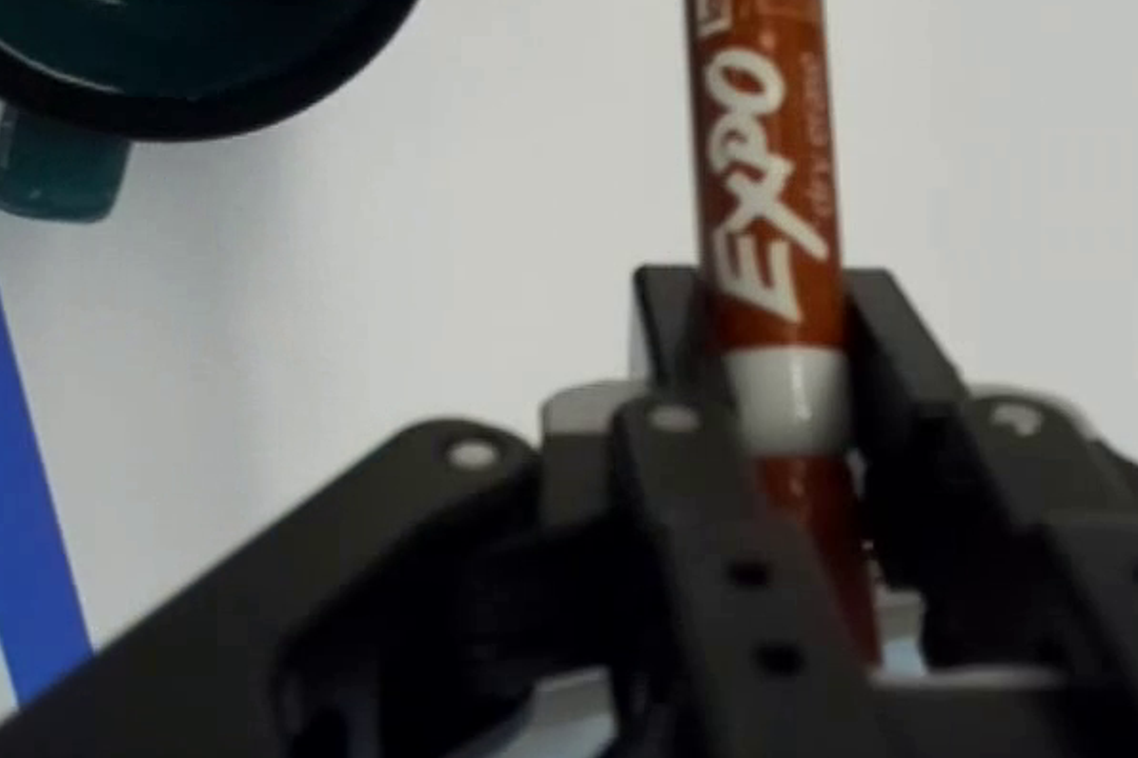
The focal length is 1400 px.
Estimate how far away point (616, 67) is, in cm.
37.0
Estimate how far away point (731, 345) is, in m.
0.152
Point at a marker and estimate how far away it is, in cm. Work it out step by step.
Location: (759, 58)
Endpoints: (699, 205), (836, 194)
Size in pixels = sqrt((836 - 699)**2 + (205 - 194)**2) = 137 px
True size ~ 1.5 cm
Distance from the camera = focal length * true size / size in pixels = 1400 * 1.5 / 137 = 15.3 cm
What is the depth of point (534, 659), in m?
0.123
